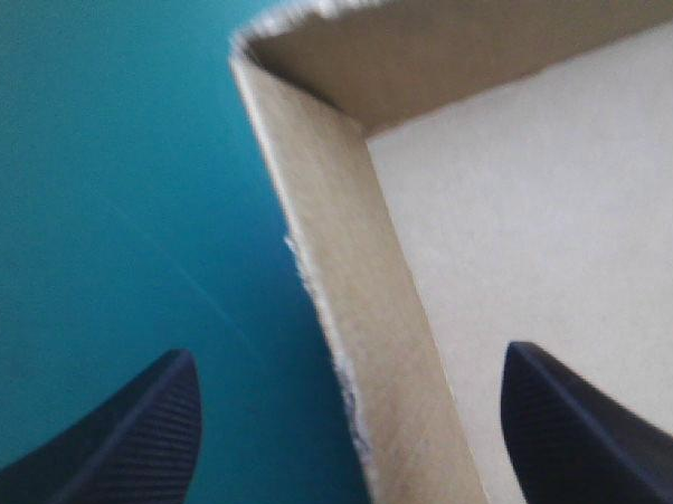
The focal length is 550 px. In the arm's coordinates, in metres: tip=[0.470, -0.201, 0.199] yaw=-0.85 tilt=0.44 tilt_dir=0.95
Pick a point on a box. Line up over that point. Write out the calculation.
Box: pixel (487, 164)
Where the gripper would land: (355, 379)
Gap right in the picture ~ 0.047 m
Gap up in the picture ~ 0.069 m
Picture right, in the arm's axes = (cos(yaw), sin(yaw)) = (cos(-0.85), sin(-0.85)) = (0.660, -0.751)
Picture up, in the arm's axes = (-sin(yaw), cos(yaw)) = (0.751, 0.660)
Move = gap right * picture right + gap up * picture up = 0.047 * (0.660, -0.751) + 0.069 * (0.751, 0.660) = (0.083, 0.010) m
New position = tip + move = (0.470, -0.201) + (0.083, 0.010) = (0.553, -0.191) m
Length of the move = sqrt(0.083**2 + 0.010**2) = 0.084 m
Lined up already (within 0.02 m)? 0.084 >= 0.02, so no
